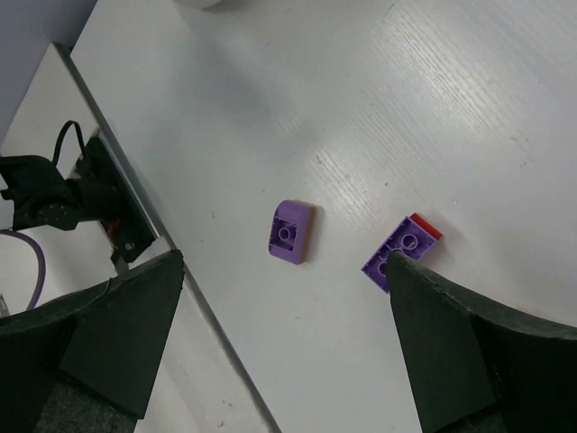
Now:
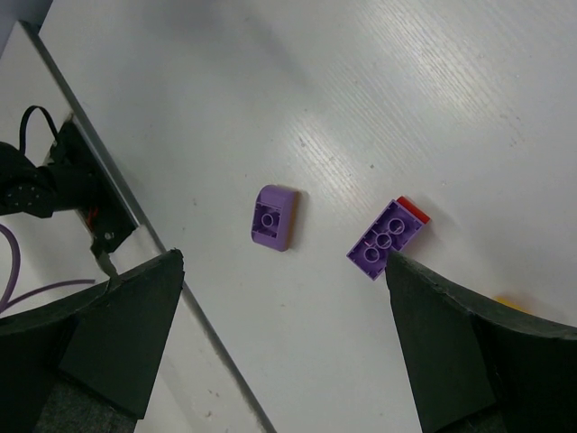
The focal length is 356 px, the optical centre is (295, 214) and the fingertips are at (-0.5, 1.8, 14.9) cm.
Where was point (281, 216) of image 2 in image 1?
[298, 230]
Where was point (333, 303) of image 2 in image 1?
[347, 316]
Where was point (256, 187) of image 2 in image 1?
[274, 202]
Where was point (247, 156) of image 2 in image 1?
[265, 172]
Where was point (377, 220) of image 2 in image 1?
[391, 236]
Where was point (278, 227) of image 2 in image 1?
[294, 241]
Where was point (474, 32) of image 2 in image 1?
[485, 58]
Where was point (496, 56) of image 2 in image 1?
[506, 81]
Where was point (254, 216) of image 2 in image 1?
[272, 229]
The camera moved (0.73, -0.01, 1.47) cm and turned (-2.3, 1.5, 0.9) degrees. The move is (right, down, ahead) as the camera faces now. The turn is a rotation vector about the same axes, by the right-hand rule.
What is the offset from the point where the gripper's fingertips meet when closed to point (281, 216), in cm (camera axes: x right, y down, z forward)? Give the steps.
Match in image 1: (298, 230)
Lens distortion: small
With the camera's turn undone = (298, 230) rotated by (2.3, -1.5, -0.9) degrees = (289, 216)
Parallax in x = 289 - 281 = 8 px, too small to triangulate
Estimated depth ≈ 34.2 cm
Right of the camera = (x - centre x) · depth / focal length = (281 - 295) · 34.2 / 356 = -1.3 cm
Down from the camera = (y - centre y) · depth / focal length = (216 - 214) · 34.2 / 356 = 0.2 cm
Offset = (right, down, depth) - fingertips = (-1.3, 0.2, 34.2) - (-0.5, 1.8, 14.9) = (-0.8, -1.6, 19.3) cm
Between the fingers? no
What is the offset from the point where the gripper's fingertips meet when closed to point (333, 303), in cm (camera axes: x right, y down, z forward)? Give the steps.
Match in image 1: (347, 316)
Lens distortion: small
With the camera's turn undone = (347, 316) rotated by (2.3, -1.5, -0.9) degrees = (338, 300)
Parallax in x = 338 - 333 = 5 px, too small to triangulate
Estimated depth ≈ 36.1 cm
Right of the camera = (x - centre x) · depth / focal length = (333 - 295) · 36.1 / 356 = 3.9 cm
Down from the camera = (y - centre y) · depth / focal length = (303 - 214) · 36.1 / 356 = 9.0 cm
Offset = (right, down, depth) - fingertips = (3.9, 9.0, 36.1) - (-0.5, 1.8, 14.9) = (4.4, 7.2, 21.2) cm
Between the fingers? no
